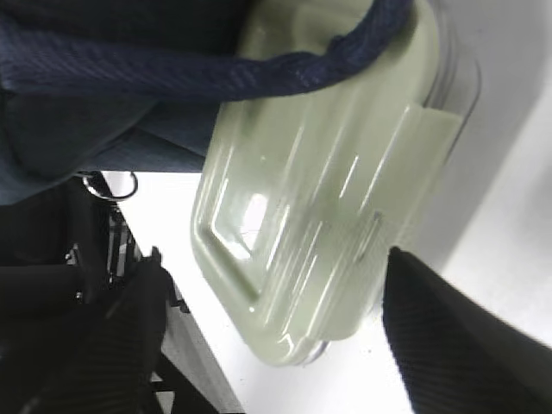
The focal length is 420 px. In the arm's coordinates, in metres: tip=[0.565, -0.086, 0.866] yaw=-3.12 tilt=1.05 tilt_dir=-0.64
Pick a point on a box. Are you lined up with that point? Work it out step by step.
Box: at (329, 189)
Where the gripper would land if lowered straight down: (353, 275)
Gap right in the picture: about -0.003 m
Gap up in the picture: about 0.029 m
Picture right, in the arm's axes = (cos(yaw), sin(yaw)) = (cos(-3.12), sin(-3.12)) = (-1.000, -0.022)
Picture up, in the arm's axes = (-sin(yaw), cos(yaw)) = (0.022, -1.000)
Move = gap right * picture right + gap up * picture up = -0.003 * (-1.000, -0.022) + 0.029 * (0.022, -1.000) = (0.004, -0.029) m
New position = tip + move = (0.565, -0.086) + (0.004, -0.029) = (0.569, -0.115) m
Distance to move = sqrt(0.004^2 + (-0.029)^2) = 0.029 m
Lined up (within 0.02 m)? 0.029 >= 0.02, so no
